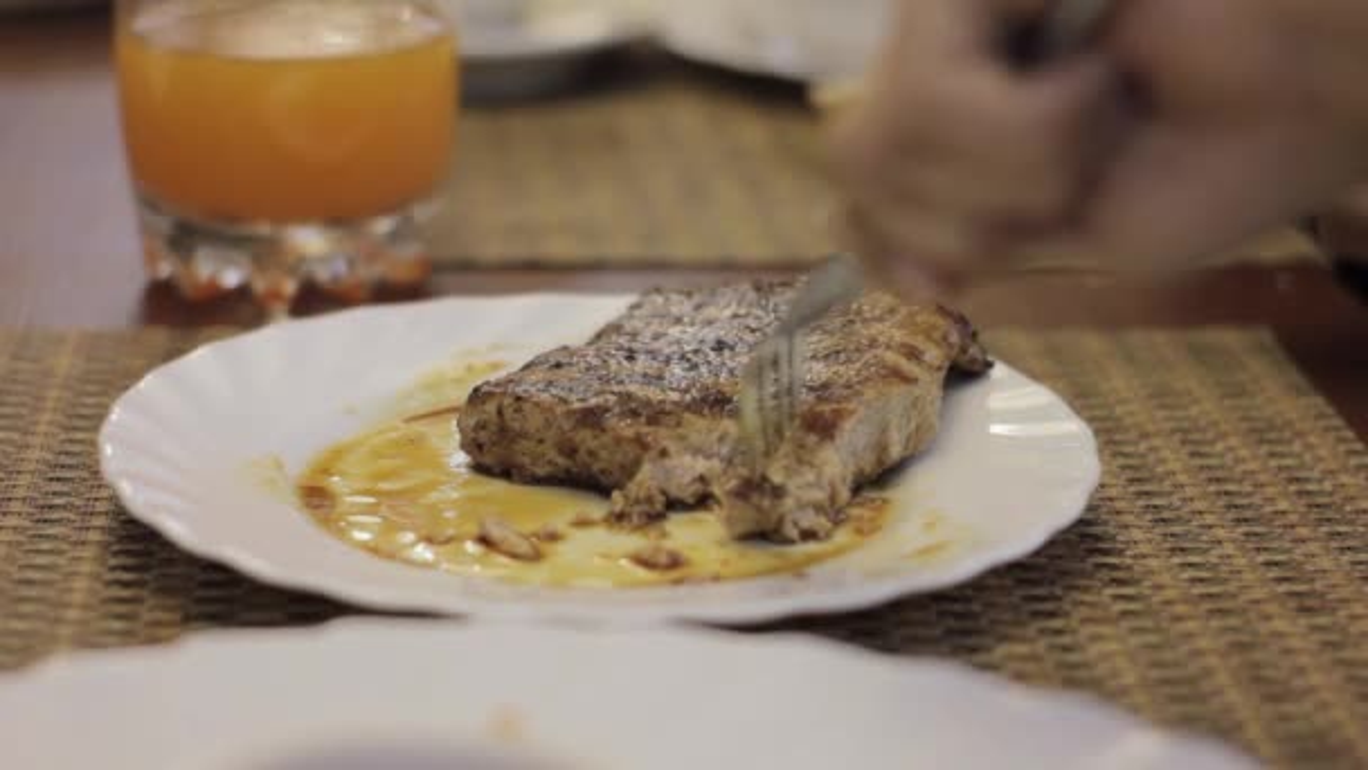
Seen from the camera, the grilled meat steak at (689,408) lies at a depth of 75.0 centimetres.
